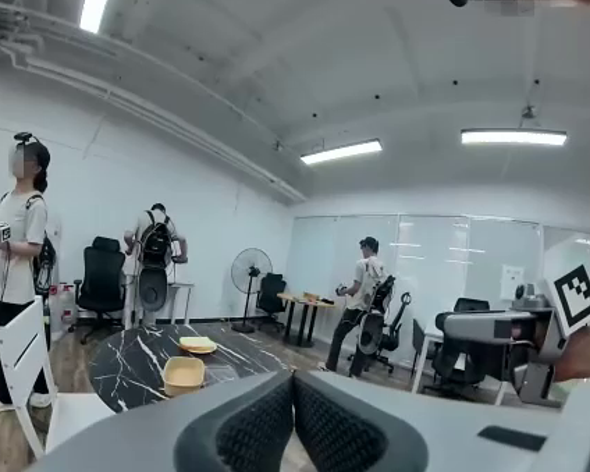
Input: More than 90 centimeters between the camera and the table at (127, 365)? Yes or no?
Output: No
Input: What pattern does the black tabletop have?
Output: White marble-like veins
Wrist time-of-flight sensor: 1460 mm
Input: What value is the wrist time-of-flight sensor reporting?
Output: 1460 mm
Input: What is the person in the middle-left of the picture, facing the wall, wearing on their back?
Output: The person is wearing a dark backpack.
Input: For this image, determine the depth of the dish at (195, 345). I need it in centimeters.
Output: I'd say 72 centimeters.
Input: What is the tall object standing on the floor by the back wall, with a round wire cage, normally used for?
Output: Blowing air to cool people
